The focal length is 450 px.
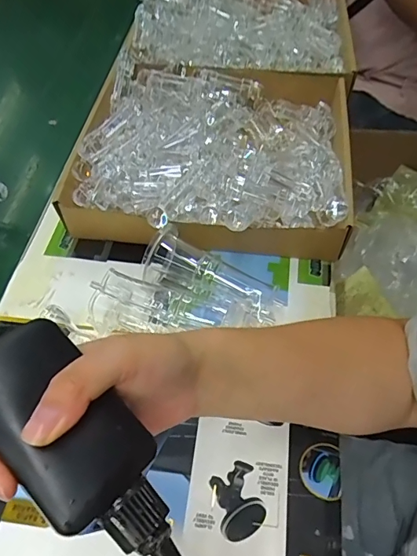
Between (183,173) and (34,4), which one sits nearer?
(183,173)

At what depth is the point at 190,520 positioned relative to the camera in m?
0.34

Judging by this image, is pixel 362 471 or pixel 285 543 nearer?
pixel 285 543

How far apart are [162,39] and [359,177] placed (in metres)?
0.42

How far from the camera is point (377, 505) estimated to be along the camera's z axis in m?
0.47

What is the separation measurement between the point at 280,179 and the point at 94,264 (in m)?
0.21

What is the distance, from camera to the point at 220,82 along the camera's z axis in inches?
23.66

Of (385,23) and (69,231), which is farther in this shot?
(385,23)

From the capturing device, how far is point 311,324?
35.7cm

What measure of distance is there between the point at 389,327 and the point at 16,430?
0.969ft

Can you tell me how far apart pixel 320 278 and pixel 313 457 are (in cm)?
18.2

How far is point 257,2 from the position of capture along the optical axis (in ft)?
2.48

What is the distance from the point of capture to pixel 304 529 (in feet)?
1.09

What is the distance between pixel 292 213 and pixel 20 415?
328 millimetres

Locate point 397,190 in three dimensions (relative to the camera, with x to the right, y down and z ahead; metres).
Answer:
(0.339, -0.157, 0.801)

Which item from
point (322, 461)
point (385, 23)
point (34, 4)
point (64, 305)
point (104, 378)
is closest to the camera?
point (104, 378)

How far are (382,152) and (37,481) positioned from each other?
762 mm

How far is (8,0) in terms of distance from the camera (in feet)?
3.57

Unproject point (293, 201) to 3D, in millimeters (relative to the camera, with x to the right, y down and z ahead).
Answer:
(84, -76, 443)

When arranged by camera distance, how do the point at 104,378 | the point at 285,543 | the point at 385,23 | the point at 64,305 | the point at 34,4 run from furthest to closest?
the point at 34,4 > the point at 385,23 > the point at 64,305 > the point at 285,543 > the point at 104,378

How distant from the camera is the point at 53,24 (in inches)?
44.41

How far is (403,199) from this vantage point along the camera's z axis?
80.2 centimetres

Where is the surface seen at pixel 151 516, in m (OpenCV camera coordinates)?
(-0.025, 0.104, 0.194)
